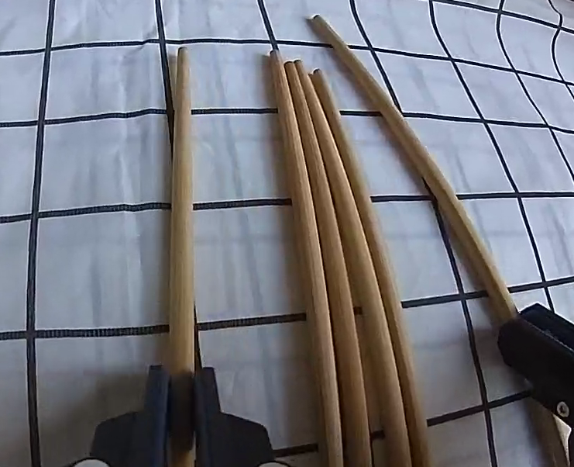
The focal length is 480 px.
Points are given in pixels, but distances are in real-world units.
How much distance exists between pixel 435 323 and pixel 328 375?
46mm

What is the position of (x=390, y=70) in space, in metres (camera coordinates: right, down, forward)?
(0.049, -0.072, 0.203)

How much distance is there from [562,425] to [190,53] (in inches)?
8.02

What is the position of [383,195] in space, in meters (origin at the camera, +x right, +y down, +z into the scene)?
(0.035, -0.014, 0.170)

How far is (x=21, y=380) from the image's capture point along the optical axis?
11.1 cm

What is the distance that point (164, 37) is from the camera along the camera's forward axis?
179mm

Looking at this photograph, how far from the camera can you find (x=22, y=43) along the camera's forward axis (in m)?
0.16

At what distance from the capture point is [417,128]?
0.19 meters

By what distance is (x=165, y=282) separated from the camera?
13.5 cm

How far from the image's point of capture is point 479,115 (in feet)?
0.68

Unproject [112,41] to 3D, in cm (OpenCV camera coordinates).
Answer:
(-6.7, -8.0, 17.3)

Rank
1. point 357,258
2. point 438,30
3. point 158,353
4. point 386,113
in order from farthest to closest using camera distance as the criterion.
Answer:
point 438,30, point 386,113, point 357,258, point 158,353

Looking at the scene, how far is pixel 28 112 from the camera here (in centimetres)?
14.9

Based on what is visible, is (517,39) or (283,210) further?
(517,39)

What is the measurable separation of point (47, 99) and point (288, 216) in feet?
0.32

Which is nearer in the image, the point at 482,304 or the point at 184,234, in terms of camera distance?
the point at 184,234

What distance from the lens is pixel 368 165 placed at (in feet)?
0.57

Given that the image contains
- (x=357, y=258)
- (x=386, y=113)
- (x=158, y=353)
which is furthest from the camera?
(x=386, y=113)

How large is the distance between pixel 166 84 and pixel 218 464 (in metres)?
0.14

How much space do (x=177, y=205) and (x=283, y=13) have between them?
0.12 metres

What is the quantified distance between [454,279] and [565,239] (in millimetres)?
73

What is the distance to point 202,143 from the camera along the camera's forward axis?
16.1 centimetres

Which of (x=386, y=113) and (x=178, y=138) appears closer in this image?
(x=178, y=138)
